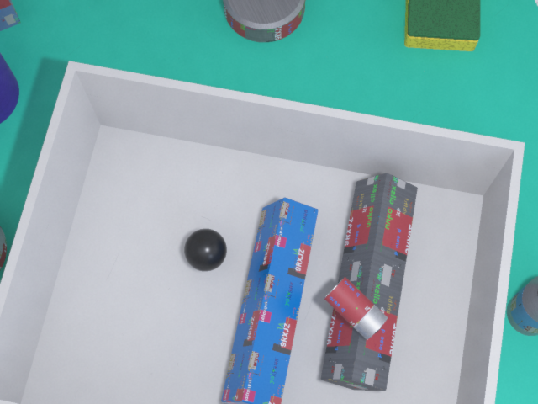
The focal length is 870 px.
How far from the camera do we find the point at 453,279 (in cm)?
82.1

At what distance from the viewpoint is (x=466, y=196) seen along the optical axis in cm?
84.7

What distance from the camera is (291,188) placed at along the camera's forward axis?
85.2cm

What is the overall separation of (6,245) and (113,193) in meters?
0.113

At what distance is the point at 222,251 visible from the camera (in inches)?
31.50

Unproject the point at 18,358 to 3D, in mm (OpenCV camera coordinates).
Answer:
(-217, 135, 758)

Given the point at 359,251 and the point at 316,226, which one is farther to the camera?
the point at 316,226

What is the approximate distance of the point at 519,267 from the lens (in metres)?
0.827

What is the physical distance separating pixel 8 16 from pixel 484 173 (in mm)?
503

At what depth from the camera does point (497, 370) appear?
2.222ft

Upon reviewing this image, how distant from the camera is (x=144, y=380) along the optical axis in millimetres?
793

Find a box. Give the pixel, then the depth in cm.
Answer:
(374, 278), 76.6 cm

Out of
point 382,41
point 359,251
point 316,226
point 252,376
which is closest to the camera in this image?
point 252,376

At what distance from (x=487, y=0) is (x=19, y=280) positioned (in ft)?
1.817

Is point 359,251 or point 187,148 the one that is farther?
point 187,148

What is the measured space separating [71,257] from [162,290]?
0.093 m

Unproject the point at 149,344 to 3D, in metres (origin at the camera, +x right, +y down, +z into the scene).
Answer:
(-0.110, 0.131, 0.803)

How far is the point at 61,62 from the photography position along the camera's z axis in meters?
0.901
